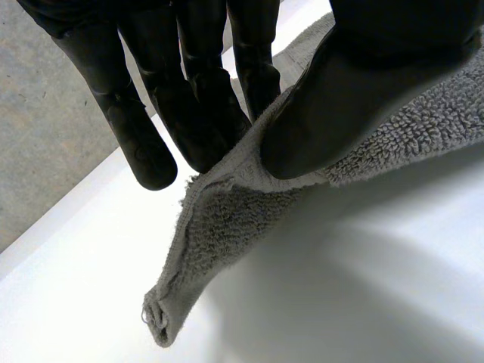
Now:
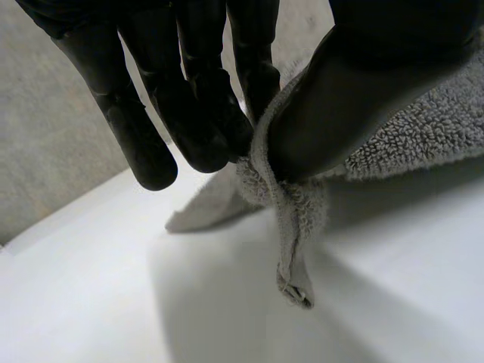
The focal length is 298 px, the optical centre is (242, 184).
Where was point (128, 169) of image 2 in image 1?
[88, 176]
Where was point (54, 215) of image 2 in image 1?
[22, 238]
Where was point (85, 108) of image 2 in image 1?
[26, 124]
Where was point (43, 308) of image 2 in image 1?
[32, 338]
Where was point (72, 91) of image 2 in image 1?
[7, 109]
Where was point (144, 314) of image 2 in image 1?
[126, 326]
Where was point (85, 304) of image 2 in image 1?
[72, 326]
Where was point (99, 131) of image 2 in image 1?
[47, 144]
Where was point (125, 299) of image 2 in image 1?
[107, 314]
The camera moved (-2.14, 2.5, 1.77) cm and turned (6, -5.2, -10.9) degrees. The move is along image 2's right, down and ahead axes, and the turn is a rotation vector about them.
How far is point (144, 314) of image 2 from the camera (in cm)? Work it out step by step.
Match in image 1: (126, 326)
Lens distortion: small
With the camera's turn undone = (126, 326) rotated by (-6, 5.2, 10.9) degrees = (123, 337)
Shift in y = 337 - 314 = 23 px
Pixels from centre = 337 - 184 = 153 px
Depth = (focal length * move down - pixels from centre * move ahead) / shift = (298 * 2.5 - 153 * 1.77) / 23 = (745 - 270.81) / 23 = 474.19 / 23 = 20.6 cm
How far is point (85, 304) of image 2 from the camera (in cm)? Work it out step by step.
Match in image 1: (72, 326)
Lens distortion: small
With the camera's turn undone = (72, 326) rotated by (-6, 5.2, 10.9) degrees = (73, 325)
Shift in y = 325 - 304 = 21 px
Pixels from centre = 325 - 184 = 141 px
Depth = (focal length * move down - pixels from centre * move ahead) / shift = (298 * 2.5 - 141 * 1.77) / 21 = (745 - 249.57) / 21 = 495.43 / 21 = 23.6 cm
